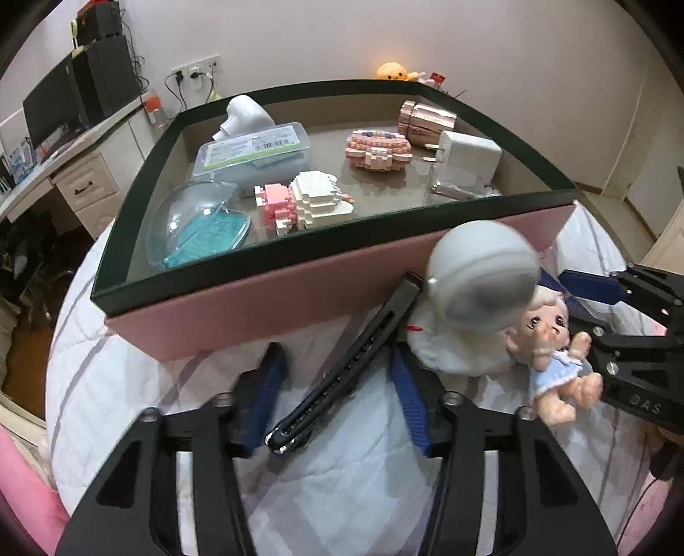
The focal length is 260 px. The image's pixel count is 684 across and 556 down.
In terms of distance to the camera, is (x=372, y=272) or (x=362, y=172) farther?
(x=362, y=172)

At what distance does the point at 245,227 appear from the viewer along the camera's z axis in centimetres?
15.4

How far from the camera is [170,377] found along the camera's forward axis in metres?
0.11

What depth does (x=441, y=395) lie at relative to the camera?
7.9cm

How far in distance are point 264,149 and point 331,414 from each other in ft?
0.55

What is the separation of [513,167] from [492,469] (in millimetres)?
212

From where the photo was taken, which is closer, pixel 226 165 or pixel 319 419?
pixel 319 419

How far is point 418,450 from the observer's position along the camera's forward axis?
3.54 inches

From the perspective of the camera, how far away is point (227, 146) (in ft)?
0.56

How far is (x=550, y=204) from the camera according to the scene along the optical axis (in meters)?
0.11

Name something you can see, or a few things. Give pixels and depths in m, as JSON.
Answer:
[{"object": "pink box", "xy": [257, 308], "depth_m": 0.101}, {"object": "black clip", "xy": [351, 368], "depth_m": 0.100}]

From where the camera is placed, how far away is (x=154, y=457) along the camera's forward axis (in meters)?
0.05

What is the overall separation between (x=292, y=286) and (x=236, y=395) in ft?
0.15

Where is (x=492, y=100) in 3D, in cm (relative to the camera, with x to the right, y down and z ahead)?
(91.1, -105.0, 105.5)

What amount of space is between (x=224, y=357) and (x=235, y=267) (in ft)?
0.18

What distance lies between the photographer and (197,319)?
0.309 ft

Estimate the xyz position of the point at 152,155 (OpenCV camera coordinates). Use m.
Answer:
(-0.132, -0.091, 0.140)

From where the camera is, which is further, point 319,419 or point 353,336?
point 353,336
